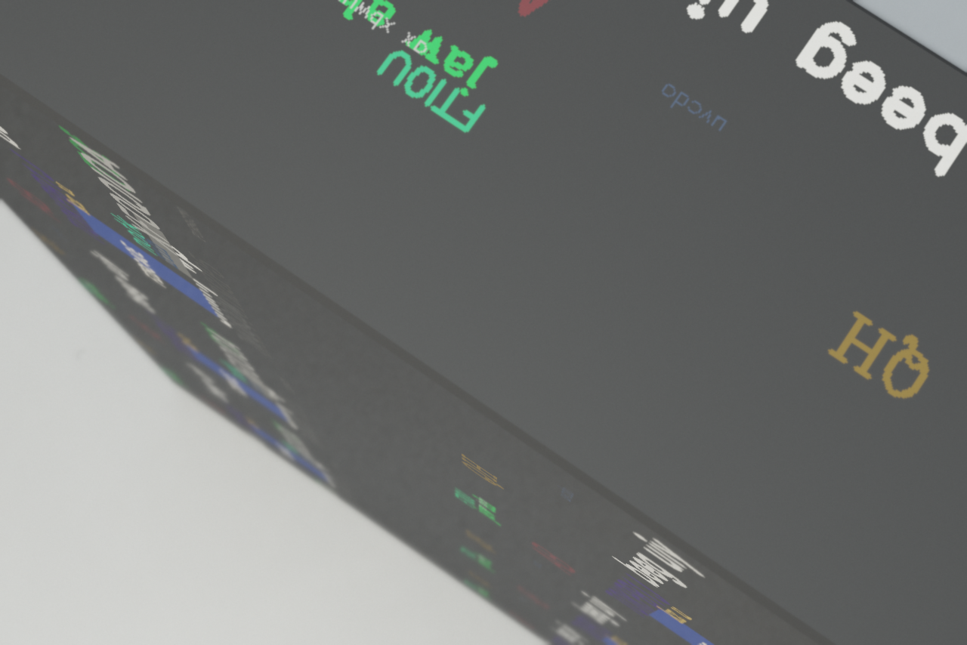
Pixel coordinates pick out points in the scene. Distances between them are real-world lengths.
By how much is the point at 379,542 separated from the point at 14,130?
26.7 cm

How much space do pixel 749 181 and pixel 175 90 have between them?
0.185 feet

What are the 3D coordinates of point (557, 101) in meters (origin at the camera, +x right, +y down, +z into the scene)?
(0.007, -0.022, 0.174)

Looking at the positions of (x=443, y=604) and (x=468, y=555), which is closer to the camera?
(x=468, y=555)

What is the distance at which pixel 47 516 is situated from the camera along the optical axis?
1.491 ft

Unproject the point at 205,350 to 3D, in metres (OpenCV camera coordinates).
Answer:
(-0.048, 0.005, 0.305)

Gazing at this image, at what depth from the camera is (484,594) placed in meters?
0.427

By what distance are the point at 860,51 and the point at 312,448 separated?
0.198 metres

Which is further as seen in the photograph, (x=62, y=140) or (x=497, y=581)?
(x=497, y=581)

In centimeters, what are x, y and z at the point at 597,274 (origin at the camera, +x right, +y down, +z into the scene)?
(1.1, -0.5, 17.0)

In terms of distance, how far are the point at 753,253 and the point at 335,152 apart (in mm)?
41

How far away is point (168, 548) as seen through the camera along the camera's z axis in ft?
1.486

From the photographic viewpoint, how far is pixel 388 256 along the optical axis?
0.559 feet

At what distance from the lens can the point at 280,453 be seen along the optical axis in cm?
43.8

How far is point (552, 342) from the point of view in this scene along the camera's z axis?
0.169m

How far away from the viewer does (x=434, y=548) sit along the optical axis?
39.1cm

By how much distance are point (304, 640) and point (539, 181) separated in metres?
0.296

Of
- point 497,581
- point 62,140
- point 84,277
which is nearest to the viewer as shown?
point 62,140

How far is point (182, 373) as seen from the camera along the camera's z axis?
0.401 m

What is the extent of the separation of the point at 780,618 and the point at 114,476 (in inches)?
12.48

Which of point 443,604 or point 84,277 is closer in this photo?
point 84,277

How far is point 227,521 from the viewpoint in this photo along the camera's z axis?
0.454 m

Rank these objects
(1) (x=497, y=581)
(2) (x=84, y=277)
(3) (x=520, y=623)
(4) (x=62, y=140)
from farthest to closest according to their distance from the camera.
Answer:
(3) (x=520, y=623), (1) (x=497, y=581), (2) (x=84, y=277), (4) (x=62, y=140)
